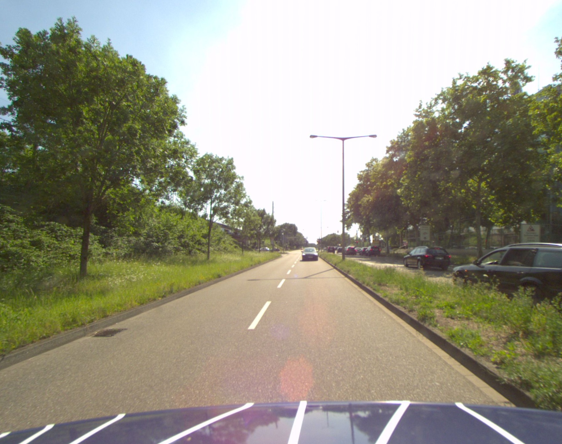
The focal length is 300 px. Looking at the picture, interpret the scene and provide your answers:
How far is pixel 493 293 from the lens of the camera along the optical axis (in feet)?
19.1

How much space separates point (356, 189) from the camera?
58380 mm

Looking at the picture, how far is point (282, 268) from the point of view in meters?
23.8

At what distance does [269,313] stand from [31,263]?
1048 cm

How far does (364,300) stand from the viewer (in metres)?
8.72

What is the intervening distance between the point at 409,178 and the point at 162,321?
2494cm

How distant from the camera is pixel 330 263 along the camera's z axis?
25.0m

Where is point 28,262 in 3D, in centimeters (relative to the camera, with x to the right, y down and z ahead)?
(-982, 165, 1261)

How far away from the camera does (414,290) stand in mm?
7879

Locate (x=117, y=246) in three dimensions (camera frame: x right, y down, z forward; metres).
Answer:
(-9.75, 1.52, 19.00)

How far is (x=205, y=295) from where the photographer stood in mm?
11191

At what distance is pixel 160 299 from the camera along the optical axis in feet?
29.8

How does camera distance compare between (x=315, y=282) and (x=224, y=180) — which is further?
(x=224, y=180)

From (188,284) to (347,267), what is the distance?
10.3 metres

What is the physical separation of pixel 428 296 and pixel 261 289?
6642 millimetres

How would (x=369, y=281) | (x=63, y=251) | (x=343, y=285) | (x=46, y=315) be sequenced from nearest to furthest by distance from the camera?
(x=46, y=315) → (x=369, y=281) → (x=343, y=285) → (x=63, y=251)

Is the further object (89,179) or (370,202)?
(370,202)

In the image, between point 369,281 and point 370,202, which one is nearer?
point 369,281

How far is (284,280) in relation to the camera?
49.6 feet

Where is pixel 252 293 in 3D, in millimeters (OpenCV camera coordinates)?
(-1021, 2654, 11133)

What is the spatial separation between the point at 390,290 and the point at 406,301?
1.67m

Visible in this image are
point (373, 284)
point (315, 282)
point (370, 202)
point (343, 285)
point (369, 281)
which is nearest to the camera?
point (373, 284)

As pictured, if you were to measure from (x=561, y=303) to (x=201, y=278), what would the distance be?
40.1 ft
